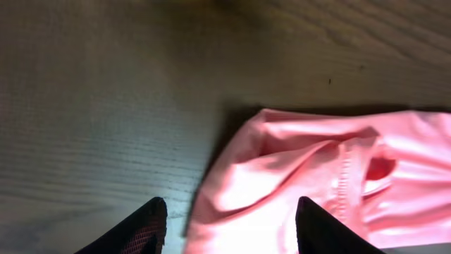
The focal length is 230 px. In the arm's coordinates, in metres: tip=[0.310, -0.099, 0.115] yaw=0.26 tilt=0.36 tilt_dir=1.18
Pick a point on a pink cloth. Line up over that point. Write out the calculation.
Pink cloth: at (335, 150)
Spot straight below the gripper: (196, 140)
Offset right in the image ≈ 0.116 m
Offset up in the image ≈ -0.003 m
Image right, in the arm's axes = (cos(yaw), sin(yaw)) = (cos(0.26), sin(0.26)) = (0.966, 0.257)
Image up, in the arm's axes = (-sin(yaw), cos(yaw)) = (-0.257, 0.966)
Move = offset right × image right + offset up × image up = 0.116 × (0.966, 0.257) + (-0.003) × (-0.257, 0.966) = (0.113, 0.027) m
New position = tip + move = (0.310, -0.099) + (0.113, 0.027) = (0.423, -0.072) m
Distance to move = √(0.113² + 0.027²) = 0.116 m
Lined up before moving (within 0.02 m)? 0.116 ≥ 0.02, so no
